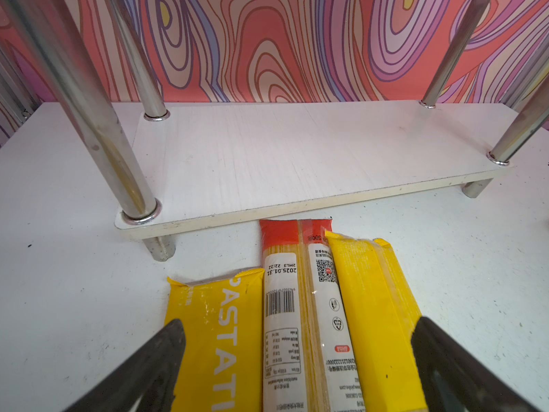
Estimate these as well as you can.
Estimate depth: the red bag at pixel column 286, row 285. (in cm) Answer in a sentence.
The red bag at pixel column 286, row 285 lies at roughly 21.6 centimeters from the camera.

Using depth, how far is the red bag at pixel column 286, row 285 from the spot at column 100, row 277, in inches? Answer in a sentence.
The red bag at pixel column 286, row 285 and the spot at column 100, row 277 are 7.3 inches apart.

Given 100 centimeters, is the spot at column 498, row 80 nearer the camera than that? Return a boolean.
true

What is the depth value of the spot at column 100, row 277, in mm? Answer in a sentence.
From where the picture was taken, the spot at column 100, row 277 is about 249 millimeters away.

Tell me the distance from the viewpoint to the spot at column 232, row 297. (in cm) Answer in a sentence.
The camera is separated from the spot at column 232, row 297 by 20.8 centimeters.

